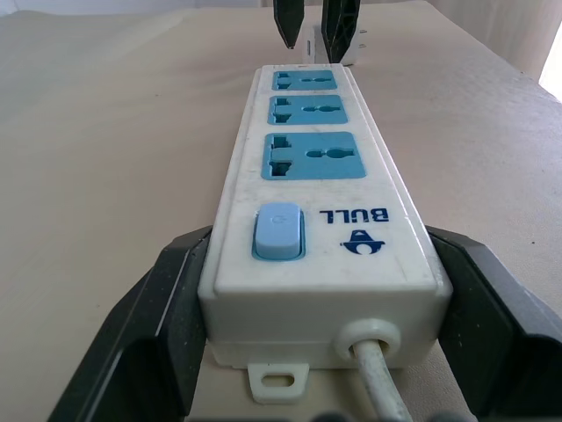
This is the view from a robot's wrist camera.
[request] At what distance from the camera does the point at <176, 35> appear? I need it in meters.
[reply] 0.453 m or so.
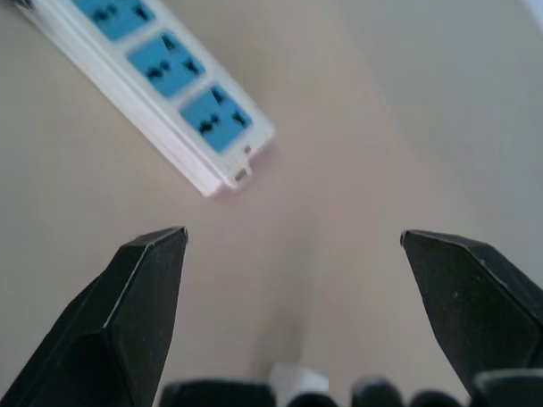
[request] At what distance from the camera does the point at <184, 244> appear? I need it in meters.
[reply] 0.107 m or so.
